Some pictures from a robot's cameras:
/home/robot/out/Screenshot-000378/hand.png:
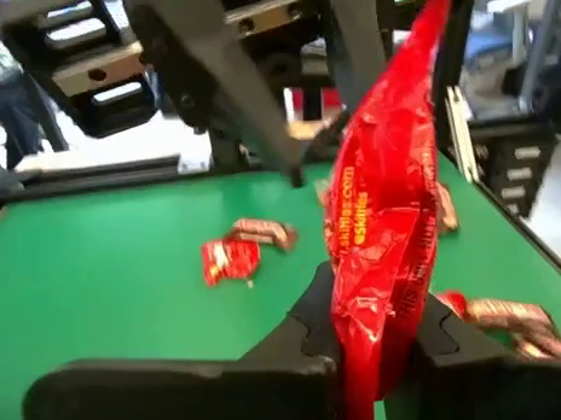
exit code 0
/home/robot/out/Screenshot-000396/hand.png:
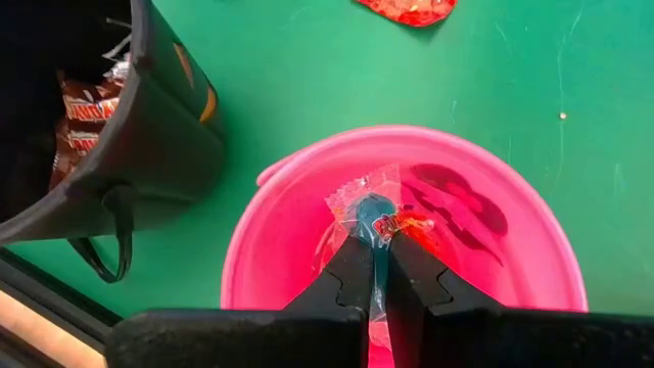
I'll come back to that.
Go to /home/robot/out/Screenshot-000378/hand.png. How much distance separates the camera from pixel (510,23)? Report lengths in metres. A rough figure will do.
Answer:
2.13
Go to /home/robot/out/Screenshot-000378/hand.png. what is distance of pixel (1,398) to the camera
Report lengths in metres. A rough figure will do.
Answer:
0.36
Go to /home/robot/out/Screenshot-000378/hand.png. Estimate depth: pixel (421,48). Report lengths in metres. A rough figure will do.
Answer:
0.07
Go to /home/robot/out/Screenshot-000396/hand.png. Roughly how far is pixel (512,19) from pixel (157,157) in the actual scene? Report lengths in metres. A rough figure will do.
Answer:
0.29
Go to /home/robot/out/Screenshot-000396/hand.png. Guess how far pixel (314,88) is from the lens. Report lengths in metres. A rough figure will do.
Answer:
0.28
